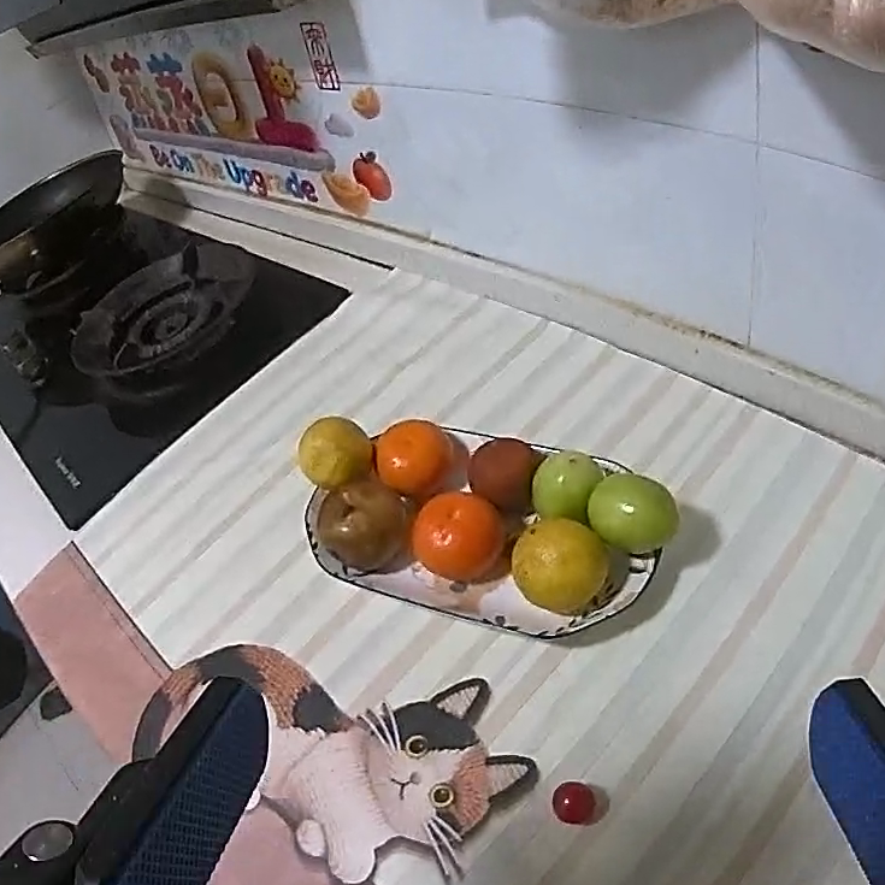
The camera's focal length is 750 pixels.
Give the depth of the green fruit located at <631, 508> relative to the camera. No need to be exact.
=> 475 mm
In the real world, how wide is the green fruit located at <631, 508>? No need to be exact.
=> 59 mm
